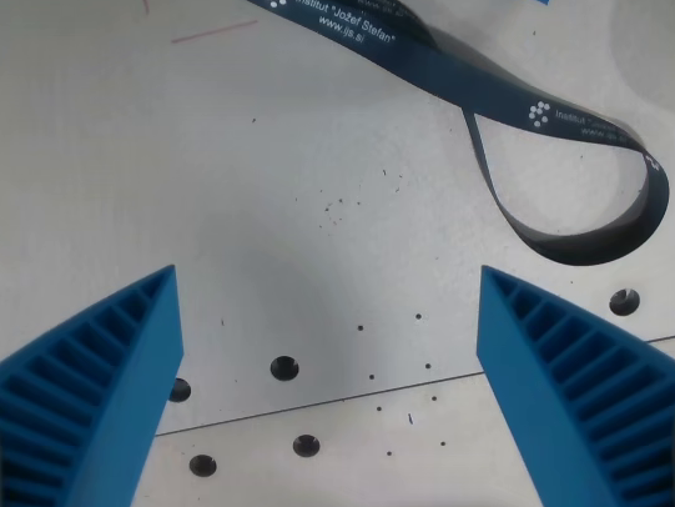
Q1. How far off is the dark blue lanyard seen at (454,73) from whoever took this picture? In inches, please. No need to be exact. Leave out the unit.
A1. 15

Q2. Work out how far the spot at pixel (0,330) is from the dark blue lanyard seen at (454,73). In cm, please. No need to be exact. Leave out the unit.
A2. 30

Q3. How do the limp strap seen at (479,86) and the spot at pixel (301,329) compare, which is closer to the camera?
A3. limp strap seen at (479,86)

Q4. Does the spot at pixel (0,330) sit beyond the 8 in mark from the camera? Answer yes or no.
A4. yes

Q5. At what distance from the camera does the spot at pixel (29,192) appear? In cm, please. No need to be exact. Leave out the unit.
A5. 42

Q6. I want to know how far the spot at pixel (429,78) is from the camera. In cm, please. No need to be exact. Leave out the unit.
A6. 39

